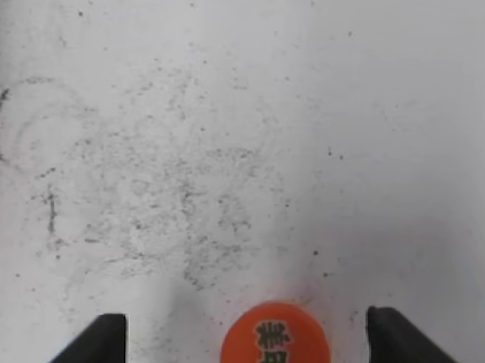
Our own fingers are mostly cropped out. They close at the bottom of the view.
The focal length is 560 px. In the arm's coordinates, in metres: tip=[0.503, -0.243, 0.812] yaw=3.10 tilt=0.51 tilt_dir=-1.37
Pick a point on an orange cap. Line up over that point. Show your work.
Orange cap: at (274, 360)
Spot straight below the gripper: (258, 343)
Offset right in the image ≈ 0.004 m
Offset up in the image ≈ -0.005 m
Image right, in the arm's axes = (cos(yaw), sin(yaw)) = (cos(3.10), sin(3.10)) = (-0.999, 0.042)
Image up, in the arm's axes = (-sin(yaw), cos(yaw)) = (-0.042, -0.999)
Move = offset right × image right + offset up × image up = 0.004 × (-0.999, 0.042) + (-0.005) × (-0.042, -0.999) = (-0.004, 0.005) m
New position = tip + move = (0.503, -0.243) + (-0.004, 0.005) = (0.499, -0.238) m
Distance to move = √((-0.004)² + 0.005²) = 0.006 m
Already lined up (within 0.02 m)? 0.006 < 0.02, so yes
